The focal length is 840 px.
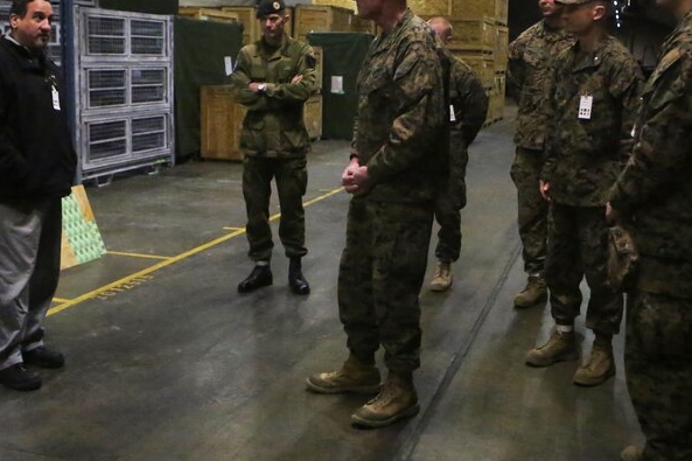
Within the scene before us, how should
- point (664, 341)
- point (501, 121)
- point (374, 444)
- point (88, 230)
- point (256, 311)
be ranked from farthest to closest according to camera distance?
1. point (501, 121)
2. point (88, 230)
3. point (256, 311)
4. point (374, 444)
5. point (664, 341)

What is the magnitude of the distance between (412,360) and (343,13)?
1275 centimetres

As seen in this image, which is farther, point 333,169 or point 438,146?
point 333,169

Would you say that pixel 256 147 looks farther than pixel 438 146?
Yes

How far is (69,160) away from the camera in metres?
4.08

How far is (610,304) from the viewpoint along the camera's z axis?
4.21 metres

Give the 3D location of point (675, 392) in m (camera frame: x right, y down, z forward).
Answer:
(1.11, 0.55, 2.87)

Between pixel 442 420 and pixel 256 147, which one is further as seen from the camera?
pixel 256 147

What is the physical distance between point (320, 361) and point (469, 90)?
217 cm

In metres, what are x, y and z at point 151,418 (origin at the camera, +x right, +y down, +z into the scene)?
(-0.86, 0.82, 3.76)

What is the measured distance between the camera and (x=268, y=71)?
554cm

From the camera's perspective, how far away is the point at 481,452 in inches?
137

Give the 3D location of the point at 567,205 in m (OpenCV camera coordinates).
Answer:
(1.13, -0.13, 4.28)

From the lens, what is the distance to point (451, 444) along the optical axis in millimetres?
3552

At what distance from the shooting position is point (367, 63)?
3685 mm

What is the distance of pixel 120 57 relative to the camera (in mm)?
10365

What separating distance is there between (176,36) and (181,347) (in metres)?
7.71

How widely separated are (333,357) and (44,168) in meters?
1.76

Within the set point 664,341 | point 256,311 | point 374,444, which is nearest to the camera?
point 664,341

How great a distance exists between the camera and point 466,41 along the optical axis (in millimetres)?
14819

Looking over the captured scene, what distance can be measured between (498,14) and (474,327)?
1232 cm

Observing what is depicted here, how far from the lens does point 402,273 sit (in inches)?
140

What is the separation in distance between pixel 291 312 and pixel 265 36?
1.81 metres
